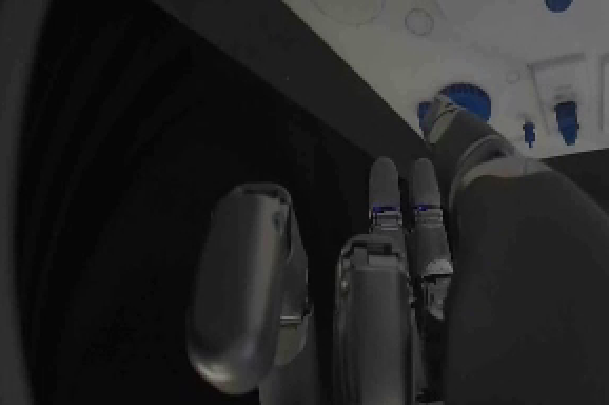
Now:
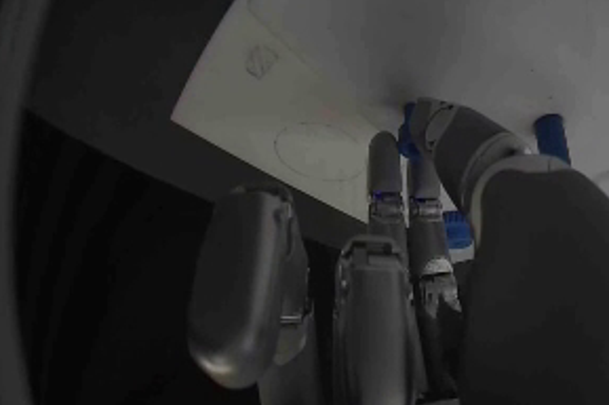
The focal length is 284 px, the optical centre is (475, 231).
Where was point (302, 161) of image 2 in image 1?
out of view
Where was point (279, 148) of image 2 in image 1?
out of view
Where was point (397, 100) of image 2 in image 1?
out of view
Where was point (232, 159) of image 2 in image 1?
out of view
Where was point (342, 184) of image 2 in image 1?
[361, 31]
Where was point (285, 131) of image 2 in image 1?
out of view
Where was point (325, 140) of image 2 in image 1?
out of view
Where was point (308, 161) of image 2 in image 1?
out of view
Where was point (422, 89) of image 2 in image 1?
out of view
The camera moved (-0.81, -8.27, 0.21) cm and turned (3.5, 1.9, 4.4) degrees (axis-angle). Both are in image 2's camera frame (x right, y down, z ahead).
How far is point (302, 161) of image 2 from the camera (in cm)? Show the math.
Match in image 1: out of view, so can't triangulate
Depth ≈ 16.9 cm
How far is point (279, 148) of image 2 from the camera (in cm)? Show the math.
Match in image 1: out of view, so can't triangulate
Depth ≈ 15.2 cm
